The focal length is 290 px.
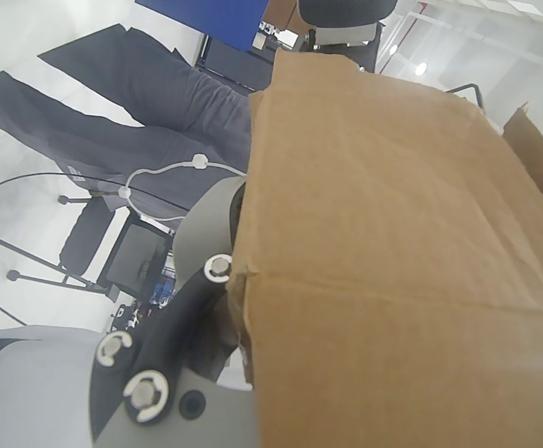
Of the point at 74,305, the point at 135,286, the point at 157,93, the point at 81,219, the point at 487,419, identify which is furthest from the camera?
the point at 74,305

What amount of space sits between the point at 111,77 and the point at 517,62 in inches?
250.76

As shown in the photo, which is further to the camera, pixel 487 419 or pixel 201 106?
pixel 201 106

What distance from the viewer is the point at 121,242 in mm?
1632

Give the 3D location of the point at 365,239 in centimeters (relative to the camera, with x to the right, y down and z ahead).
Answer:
(2.5, 0.4, 7.7)

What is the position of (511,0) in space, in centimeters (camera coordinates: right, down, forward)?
(361.9, -333.3, 394.1)

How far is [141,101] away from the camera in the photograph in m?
0.776

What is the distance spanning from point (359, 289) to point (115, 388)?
6.0 centimetres

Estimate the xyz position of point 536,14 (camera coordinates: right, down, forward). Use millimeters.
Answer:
(4211, -3279, 4136)

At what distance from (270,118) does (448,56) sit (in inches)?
294.89

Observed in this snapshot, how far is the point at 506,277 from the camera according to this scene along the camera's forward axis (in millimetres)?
75

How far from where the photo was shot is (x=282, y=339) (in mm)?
62

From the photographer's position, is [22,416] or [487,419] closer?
[487,419]

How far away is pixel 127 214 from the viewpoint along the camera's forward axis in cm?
178.2

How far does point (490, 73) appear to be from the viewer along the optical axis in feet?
16.115

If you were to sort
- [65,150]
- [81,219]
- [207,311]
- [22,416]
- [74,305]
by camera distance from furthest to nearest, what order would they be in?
[74,305]
[81,219]
[65,150]
[22,416]
[207,311]

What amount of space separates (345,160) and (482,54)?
23.133 feet

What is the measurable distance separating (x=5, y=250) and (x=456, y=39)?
25.242ft

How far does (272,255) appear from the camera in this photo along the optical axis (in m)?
0.072

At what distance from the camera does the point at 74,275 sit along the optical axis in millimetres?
1356

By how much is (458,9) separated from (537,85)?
103.55 inches

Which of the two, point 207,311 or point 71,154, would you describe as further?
point 71,154

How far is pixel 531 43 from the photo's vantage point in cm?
438.7
